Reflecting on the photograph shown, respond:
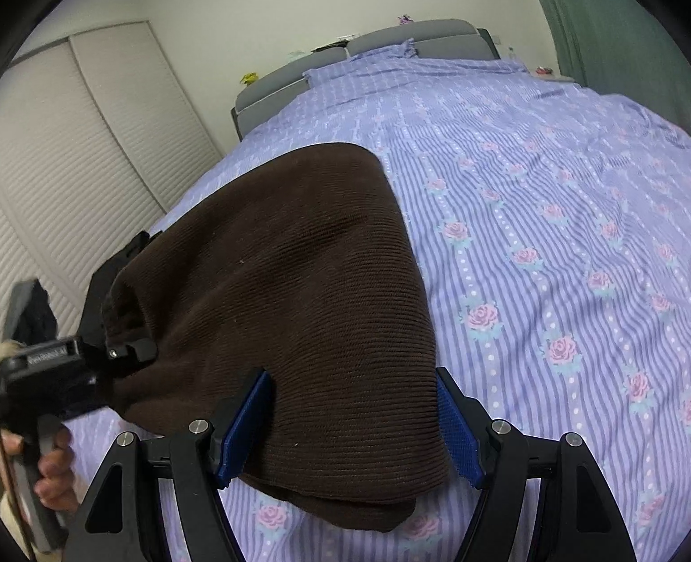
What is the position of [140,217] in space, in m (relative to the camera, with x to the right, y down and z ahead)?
(-1.287, -0.415, 1.366)

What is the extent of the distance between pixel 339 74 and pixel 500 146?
1.471m

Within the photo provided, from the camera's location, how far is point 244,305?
0.454 feet

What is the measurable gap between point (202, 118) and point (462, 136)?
2458mm

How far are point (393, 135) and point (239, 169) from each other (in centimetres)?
47.7

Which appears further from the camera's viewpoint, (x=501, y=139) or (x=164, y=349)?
(x=501, y=139)

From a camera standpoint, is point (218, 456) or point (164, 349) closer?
point (218, 456)

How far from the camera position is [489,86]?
21.50 inches

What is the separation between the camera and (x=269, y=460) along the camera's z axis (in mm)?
85

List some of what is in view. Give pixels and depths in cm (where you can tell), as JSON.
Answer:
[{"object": "purple rose-patterned bedspread", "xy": [546, 212], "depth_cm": 19.3}, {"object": "grey headboard", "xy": [387, 39]}, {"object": "brown corduroy pants", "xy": [300, 302]}, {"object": "slatted wardrobe", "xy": [77, 145]}]

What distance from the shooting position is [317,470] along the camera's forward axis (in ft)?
0.257

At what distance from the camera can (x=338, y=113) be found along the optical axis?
29.12 inches

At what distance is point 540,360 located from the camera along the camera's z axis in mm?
121

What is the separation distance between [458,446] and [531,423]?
67mm

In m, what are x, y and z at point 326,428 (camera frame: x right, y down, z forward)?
(-0.007, 0.050, 0.086)

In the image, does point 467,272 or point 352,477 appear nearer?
point 352,477

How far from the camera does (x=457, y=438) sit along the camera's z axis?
0.072 metres

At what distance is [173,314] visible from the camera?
167 mm
